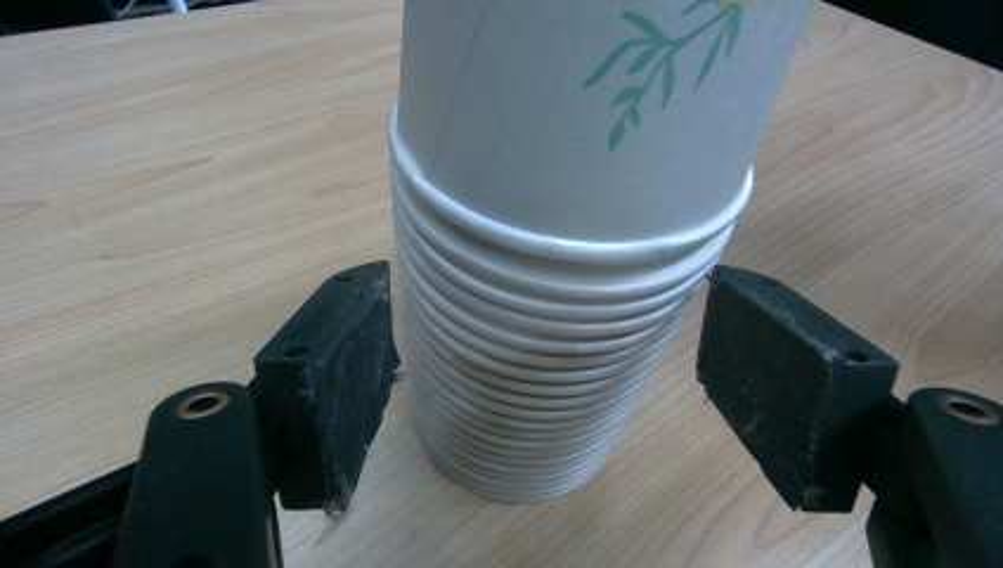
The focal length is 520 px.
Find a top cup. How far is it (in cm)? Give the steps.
Pixel: (583, 112)
Edge pixels: (398, 121), (767, 121)
Size in the image = 767 - 398 = 369 px
Physical size ~ 5.3 cm
Distance = focal length * physical size / size in the image = 520 * 5.3 / 369 = 7.5 cm
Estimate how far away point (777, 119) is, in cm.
33.2
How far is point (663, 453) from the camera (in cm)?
17.1
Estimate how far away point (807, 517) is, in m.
0.160
